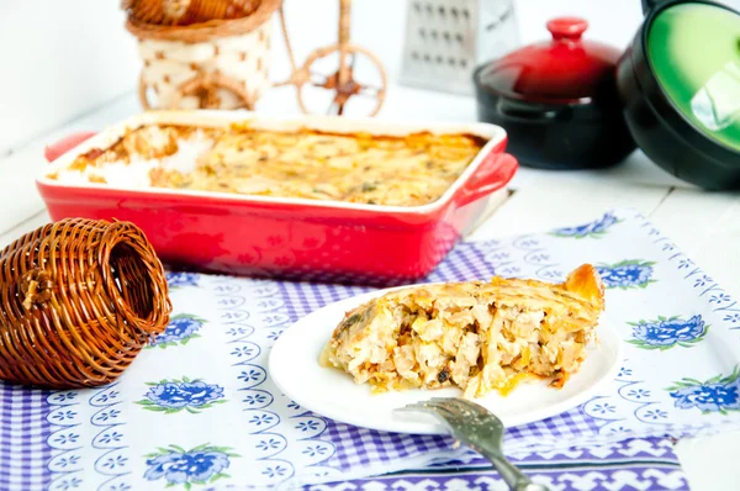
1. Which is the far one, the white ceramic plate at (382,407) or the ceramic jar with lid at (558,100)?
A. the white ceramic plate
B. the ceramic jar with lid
B
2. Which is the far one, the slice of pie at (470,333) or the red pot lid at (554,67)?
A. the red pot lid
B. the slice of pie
A
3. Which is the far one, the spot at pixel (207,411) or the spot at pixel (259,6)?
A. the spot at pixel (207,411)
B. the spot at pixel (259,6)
B
